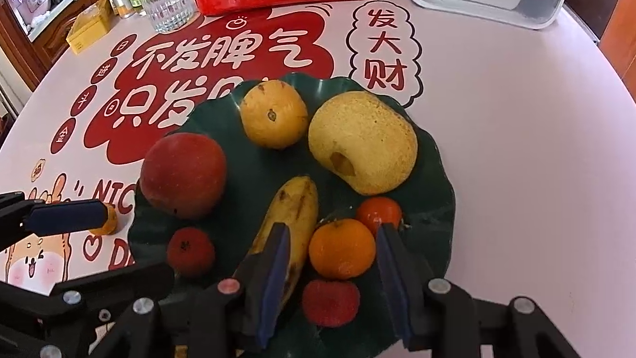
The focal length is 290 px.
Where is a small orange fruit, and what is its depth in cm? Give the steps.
Position in the image: (343, 249)
Edge pixels: (333, 221), (350, 278)
Apparent size = √((350 - 333)² + (278 - 221)²) = 59 px
Real size ≈ 3.4 cm
Depth = focal length · real size / apparent size = 290 · 3.4 / 59 = 16.7 cm
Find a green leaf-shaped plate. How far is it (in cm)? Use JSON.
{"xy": [303, 351], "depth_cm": 13.9}
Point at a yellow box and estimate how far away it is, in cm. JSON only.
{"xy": [101, 12], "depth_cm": 42.5}
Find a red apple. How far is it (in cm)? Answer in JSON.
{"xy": [181, 180], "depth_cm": 16.5}
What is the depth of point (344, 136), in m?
0.171
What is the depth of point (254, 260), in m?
0.095
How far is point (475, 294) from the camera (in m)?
0.168
